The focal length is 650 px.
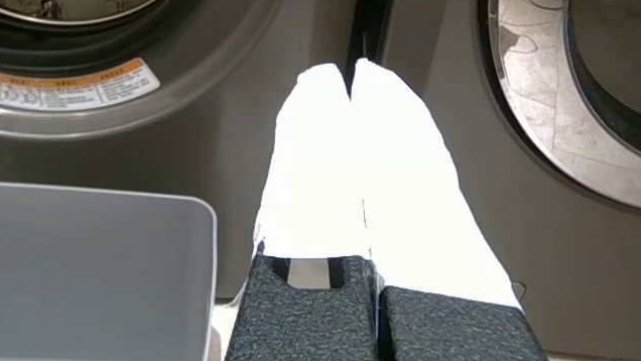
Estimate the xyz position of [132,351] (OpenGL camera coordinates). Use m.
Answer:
(-0.236, -0.211, -0.836)

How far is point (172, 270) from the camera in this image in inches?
29.25

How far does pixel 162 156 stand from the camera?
752 millimetres

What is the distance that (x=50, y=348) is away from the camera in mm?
823

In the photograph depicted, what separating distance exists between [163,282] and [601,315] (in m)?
0.561

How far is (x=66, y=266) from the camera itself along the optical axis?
730 millimetres

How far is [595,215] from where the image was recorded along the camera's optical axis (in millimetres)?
762

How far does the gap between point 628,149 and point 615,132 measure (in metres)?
0.027

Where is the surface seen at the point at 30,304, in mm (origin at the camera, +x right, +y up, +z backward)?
(-338, -142, -767)

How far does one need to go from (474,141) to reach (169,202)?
1.075 ft

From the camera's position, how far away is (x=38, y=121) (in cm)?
72.5

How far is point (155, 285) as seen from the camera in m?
0.758

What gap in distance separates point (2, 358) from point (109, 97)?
1.213 ft

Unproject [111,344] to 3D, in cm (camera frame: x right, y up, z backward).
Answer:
(-25.9, -20.0, -82.5)

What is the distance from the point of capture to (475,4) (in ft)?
1.970

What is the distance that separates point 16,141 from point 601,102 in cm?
62.7

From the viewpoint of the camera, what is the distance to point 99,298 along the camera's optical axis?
770mm

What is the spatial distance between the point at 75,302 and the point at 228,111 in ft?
0.956
